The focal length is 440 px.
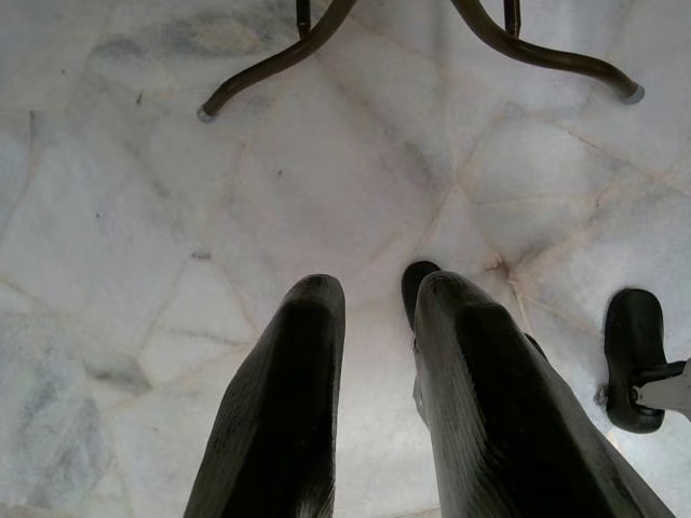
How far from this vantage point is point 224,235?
713 mm

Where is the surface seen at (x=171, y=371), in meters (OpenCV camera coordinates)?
(-0.293, 0.190, 0.721)

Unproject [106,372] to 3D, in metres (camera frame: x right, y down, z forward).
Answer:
(-0.411, 0.197, 0.738)

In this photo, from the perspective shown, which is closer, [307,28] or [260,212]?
[307,28]

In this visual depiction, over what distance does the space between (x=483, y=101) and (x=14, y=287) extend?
853 mm

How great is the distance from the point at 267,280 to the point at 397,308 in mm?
212

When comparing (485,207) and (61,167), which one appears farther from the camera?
(61,167)

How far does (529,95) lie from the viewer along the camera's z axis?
65.7 cm

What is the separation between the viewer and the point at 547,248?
0.644m

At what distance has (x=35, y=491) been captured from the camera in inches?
29.60

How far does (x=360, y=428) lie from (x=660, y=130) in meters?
0.629

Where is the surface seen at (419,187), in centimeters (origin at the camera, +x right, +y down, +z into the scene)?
(10.8, -10.7, 67.2)

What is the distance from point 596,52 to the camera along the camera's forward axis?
2.131 feet

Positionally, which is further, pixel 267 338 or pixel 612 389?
pixel 612 389

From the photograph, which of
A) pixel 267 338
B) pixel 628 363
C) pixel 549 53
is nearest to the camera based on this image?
pixel 267 338

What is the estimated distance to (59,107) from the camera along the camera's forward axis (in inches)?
31.29

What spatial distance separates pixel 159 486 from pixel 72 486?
15.8 cm

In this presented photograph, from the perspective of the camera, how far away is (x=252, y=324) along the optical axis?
70.3 cm

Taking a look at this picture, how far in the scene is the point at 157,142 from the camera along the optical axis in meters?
0.739

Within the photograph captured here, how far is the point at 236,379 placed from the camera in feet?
0.234

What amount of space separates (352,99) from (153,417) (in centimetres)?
61.3

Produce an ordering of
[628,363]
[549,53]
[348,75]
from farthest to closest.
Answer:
[348,75] > [628,363] > [549,53]

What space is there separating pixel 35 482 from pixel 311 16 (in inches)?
36.11
